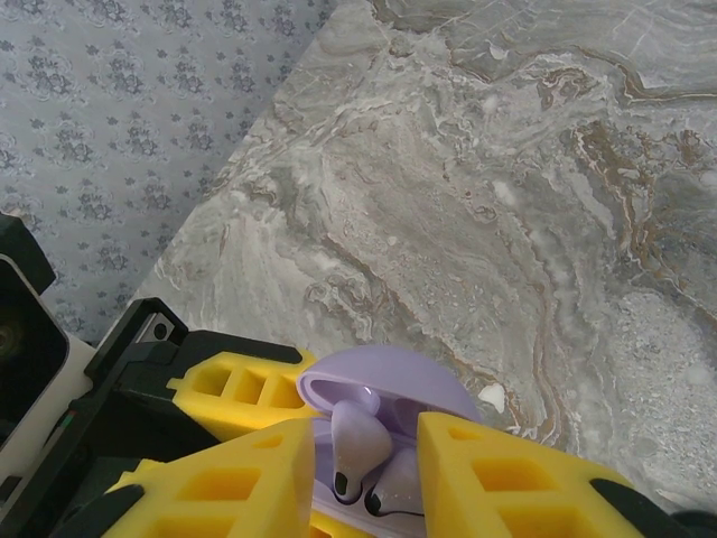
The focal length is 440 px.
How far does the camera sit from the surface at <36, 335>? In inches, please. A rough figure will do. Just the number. 4
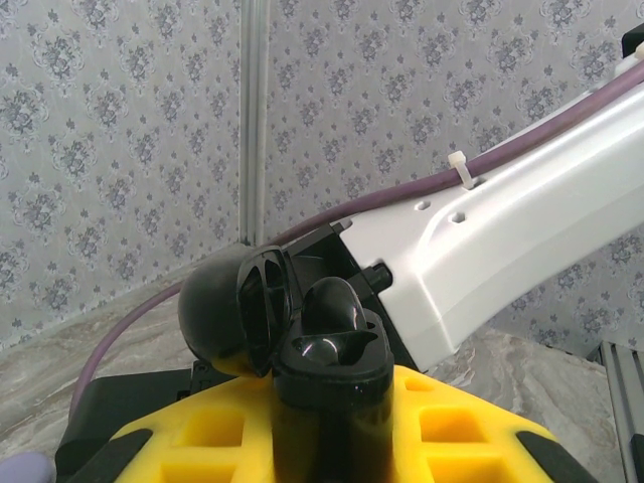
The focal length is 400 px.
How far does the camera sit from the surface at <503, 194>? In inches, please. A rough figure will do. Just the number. 6
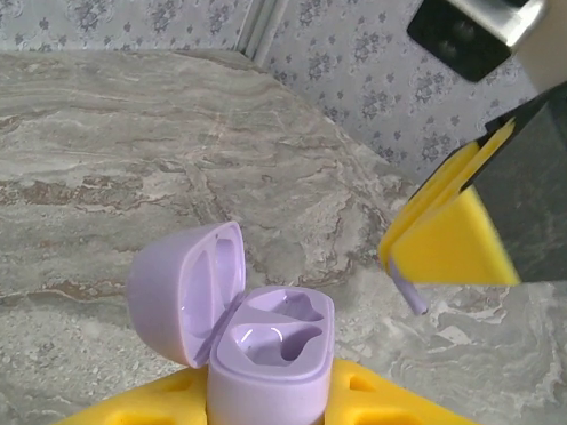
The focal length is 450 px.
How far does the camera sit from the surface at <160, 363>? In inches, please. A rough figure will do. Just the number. 10
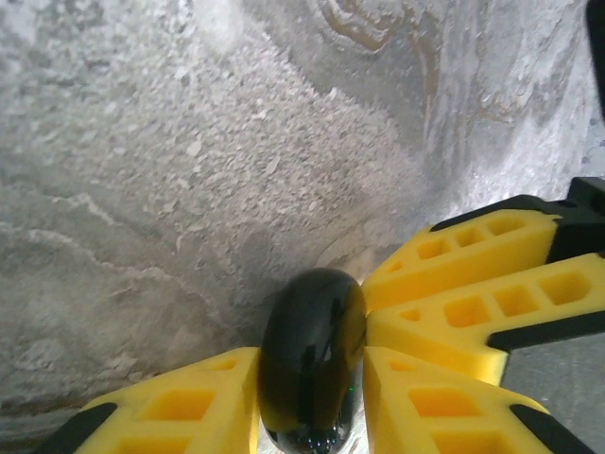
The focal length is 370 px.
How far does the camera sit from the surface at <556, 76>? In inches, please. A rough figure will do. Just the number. 11
